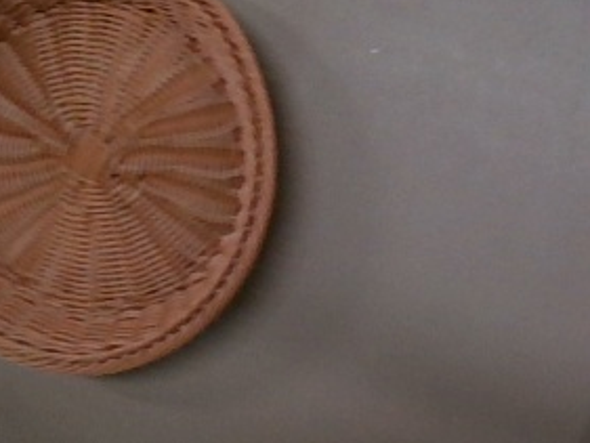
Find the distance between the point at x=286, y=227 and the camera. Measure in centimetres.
58.7
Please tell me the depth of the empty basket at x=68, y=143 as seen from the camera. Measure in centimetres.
61.8
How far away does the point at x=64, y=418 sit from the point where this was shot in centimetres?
64.6
